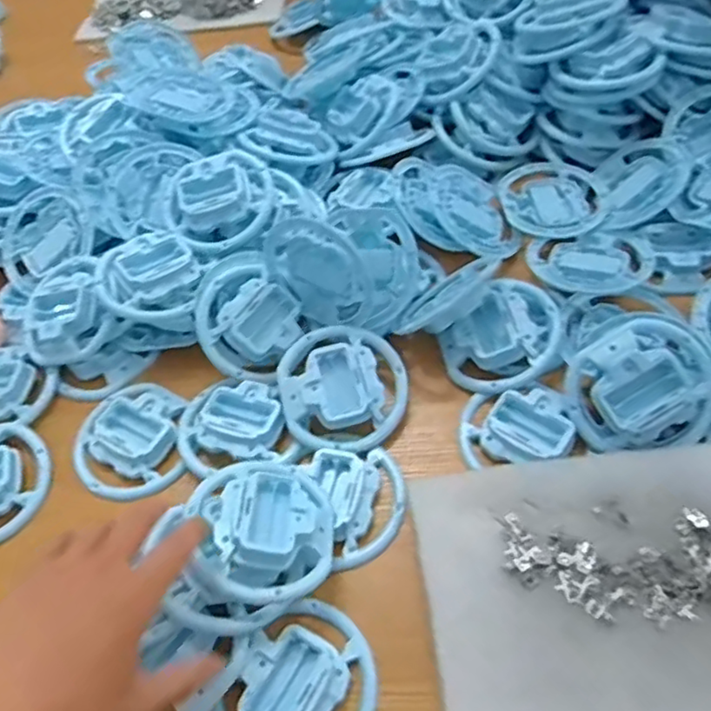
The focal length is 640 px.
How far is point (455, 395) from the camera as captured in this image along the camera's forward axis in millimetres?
522

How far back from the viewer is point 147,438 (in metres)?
0.508

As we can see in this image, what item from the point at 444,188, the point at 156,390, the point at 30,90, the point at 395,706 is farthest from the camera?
the point at 30,90

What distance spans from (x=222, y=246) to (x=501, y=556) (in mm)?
344

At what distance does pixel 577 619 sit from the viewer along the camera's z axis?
40.8cm

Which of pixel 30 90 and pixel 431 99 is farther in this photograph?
pixel 30 90

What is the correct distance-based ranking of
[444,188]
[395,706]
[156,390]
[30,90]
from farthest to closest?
[30,90] > [444,188] > [156,390] > [395,706]

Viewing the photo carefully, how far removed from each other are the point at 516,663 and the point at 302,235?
0.338 meters

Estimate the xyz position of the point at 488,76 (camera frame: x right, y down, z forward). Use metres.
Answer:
(0.135, -0.282, 0.634)

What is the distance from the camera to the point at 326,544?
43.0 cm

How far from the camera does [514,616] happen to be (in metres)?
0.410

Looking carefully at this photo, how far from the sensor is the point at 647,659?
39.1 cm

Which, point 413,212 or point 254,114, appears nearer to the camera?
point 413,212

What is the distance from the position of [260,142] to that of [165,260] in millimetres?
163

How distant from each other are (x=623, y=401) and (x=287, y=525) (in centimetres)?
25.3

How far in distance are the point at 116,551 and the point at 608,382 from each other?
34.3cm

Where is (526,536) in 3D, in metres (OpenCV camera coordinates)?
(0.118, 0.125, 0.440)

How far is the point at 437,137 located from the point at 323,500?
0.393 meters

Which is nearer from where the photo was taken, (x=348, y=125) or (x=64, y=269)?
(x=64, y=269)

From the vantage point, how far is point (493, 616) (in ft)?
1.346

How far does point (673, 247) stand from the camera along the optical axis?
564 mm

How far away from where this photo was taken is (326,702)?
15.41 inches

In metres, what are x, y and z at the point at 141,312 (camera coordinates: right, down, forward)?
(-0.179, -0.036, 0.531)
